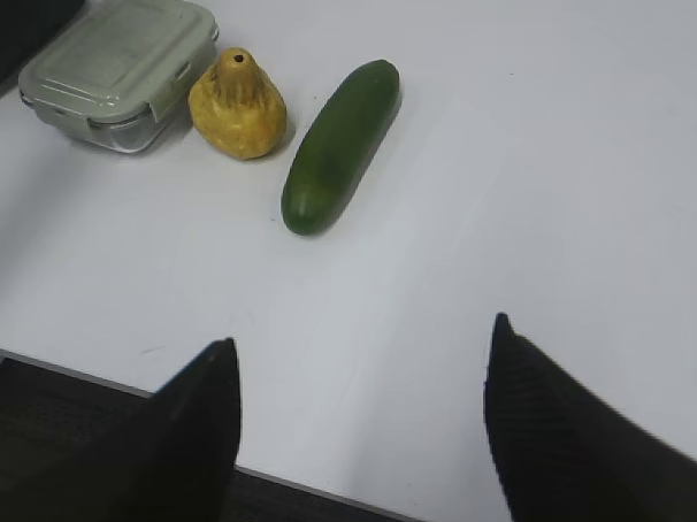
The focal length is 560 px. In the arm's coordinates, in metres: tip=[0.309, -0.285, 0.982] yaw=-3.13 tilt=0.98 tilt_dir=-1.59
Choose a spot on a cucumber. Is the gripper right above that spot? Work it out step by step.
Cucumber: at (339, 143)
Going straight down, the gripper lands at: (341, 515)
Offset right in the picture ≈ -0.003 m
Offset up in the picture ≈ 0.243 m
Picture right, in the arm's axes = (cos(yaw), sin(yaw)) = (cos(-3.13), sin(-3.13)) = (-1.000, -0.012)
Picture up, in the arm's axes = (-sin(yaw), cos(yaw)) = (0.012, -1.000)
Move = offset right × picture right + offset up × picture up = -0.003 × (-1.000, -0.012) + 0.243 × (0.012, -1.000) = (0.006, -0.243) m
Target = tip + move = (0.309, -0.285) + (0.006, -0.243) = (0.315, -0.528) m
Length of the move = √(0.006² + (-0.243)²) = 0.243 m
Lined up (within 0.02 m)? 0.243 ≥ 0.02, so no
